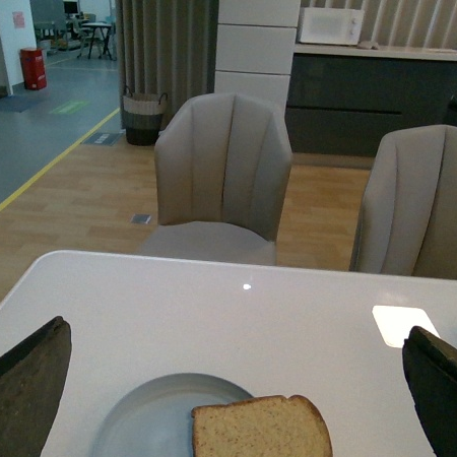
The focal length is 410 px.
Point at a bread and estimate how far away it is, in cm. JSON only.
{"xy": [270, 441], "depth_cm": 41.9}
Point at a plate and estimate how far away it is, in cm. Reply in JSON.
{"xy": [143, 442], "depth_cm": 44.7}
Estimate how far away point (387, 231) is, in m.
1.057
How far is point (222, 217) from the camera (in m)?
1.349
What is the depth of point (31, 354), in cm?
8.2
